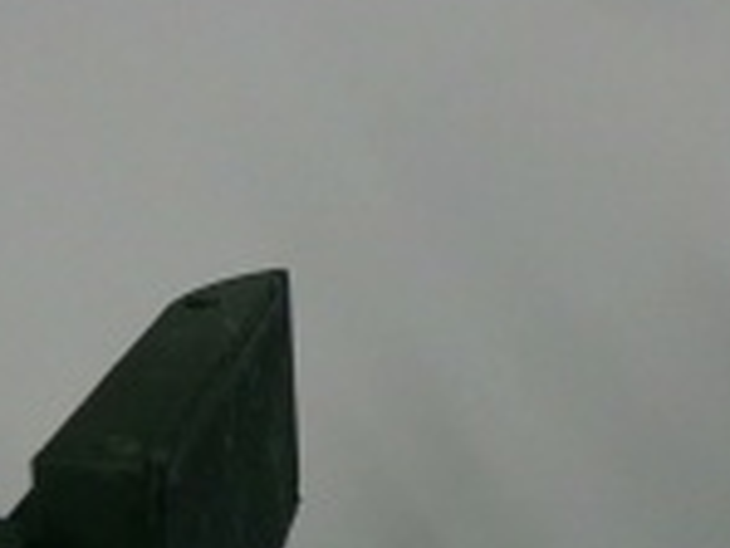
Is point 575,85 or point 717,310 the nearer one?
point 717,310

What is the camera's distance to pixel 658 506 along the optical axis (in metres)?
0.167

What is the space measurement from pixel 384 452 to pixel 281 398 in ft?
0.265

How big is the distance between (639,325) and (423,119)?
0.060 metres

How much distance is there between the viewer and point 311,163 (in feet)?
0.673

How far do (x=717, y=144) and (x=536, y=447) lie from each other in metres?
0.075

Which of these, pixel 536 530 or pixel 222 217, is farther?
pixel 222 217

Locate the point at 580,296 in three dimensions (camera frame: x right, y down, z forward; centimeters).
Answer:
(3.9, 0.4, 18.8)

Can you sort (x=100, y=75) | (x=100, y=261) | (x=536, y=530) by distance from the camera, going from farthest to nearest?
(x=100, y=75), (x=100, y=261), (x=536, y=530)

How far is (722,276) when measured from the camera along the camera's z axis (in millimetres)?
188

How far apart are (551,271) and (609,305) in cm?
1.2

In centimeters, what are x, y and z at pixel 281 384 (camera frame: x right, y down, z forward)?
(-0.7, 1.0, 9.7)

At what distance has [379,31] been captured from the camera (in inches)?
8.72

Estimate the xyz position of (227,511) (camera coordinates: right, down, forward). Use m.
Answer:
(-0.010, 0.018, 0.082)

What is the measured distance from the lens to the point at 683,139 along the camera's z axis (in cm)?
20.4

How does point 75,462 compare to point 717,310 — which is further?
point 717,310

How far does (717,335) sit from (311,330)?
0.234ft

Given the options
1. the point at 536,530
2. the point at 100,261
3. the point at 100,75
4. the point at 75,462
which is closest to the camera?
the point at 75,462

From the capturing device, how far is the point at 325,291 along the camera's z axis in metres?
0.191

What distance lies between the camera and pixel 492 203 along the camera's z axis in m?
0.199

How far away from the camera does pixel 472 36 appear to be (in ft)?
0.722

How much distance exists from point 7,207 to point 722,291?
0.428 feet

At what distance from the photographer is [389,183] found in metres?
0.202
